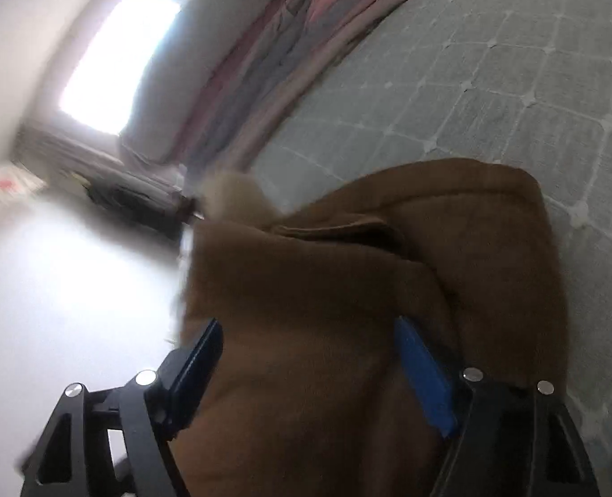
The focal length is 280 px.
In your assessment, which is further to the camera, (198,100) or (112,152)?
(112,152)

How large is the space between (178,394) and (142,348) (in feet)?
5.377

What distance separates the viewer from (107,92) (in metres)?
1.736

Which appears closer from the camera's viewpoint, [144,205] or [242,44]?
[242,44]

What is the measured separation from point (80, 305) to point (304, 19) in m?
1.773

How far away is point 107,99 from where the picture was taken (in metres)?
1.770

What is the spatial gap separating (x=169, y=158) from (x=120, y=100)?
6.331 ft

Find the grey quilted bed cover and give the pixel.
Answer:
[532, 86]

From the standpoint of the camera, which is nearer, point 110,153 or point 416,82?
point 416,82

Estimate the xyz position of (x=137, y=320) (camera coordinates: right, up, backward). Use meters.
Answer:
(-1.066, -0.451, -1.459)

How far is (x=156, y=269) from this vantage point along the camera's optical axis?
6.553 ft

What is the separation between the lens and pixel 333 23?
1.734 ft

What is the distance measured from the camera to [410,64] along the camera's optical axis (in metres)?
0.352

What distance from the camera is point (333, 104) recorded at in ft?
1.737

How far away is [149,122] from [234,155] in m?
0.304

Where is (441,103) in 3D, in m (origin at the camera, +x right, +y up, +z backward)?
(0.163, 0.176, -0.271)

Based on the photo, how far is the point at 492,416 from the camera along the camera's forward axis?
54mm

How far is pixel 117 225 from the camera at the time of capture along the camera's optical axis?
6.818 feet
